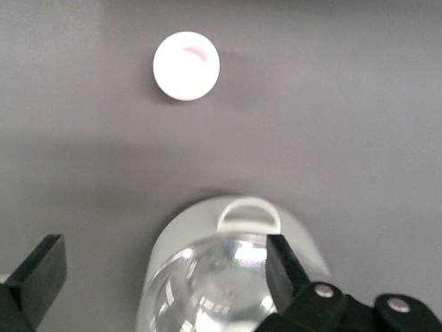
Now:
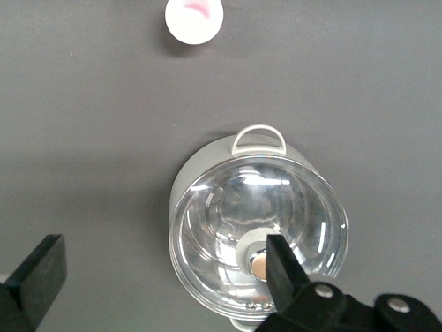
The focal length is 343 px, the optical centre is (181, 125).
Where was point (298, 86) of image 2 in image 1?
[304, 145]
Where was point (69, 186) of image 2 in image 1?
[43, 233]
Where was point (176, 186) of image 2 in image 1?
[155, 249]
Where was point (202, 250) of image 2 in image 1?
[180, 323]
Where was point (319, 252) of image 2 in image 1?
out of view
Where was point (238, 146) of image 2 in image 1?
[226, 218]
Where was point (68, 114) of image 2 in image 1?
[47, 155]
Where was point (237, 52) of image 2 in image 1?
[237, 103]
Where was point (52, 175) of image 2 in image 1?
[26, 219]
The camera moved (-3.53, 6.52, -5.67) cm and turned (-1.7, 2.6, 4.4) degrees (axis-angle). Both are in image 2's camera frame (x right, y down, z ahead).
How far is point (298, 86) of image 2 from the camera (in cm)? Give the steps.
Match in image 1: (304, 145)
Lens distortion: small
Corrected for the turn = (304, 145) rotated by (1.7, -2.6, -4.4) degrees = (287, 126)
Disparity in y = 126 - 86 = 40 px
Pixels from centre = 126 - 125 = 1 px
Depth = (focal length * move down - pixels from centre * move ahead) / disparity = (343 * 6.52 - 1 * (-5.67)) / 40 = (2236.36 - (-5.67)) / 40 = 2242.03 / 40 = 56.1 cm
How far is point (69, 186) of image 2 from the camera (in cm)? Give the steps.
Match in image 1: (43, 233)
Lens distortion: small
Corrected for the turn = (43, 233) rotated by (1.7, -2.6, -4.4) degrees = (34, 235)
Disparity in y = 235 - 186 = 49 px
Pixels from centre = 235 - 125 = 110 px
Depth = (focal length * move down - pixels from centre * move ahead) / disparity = (343 * 6.52 - 110 * (-5.67)) / 49 = (2236.36 - (-623.7)) / 49 = 2860.06 / 49 = 58.4 cm
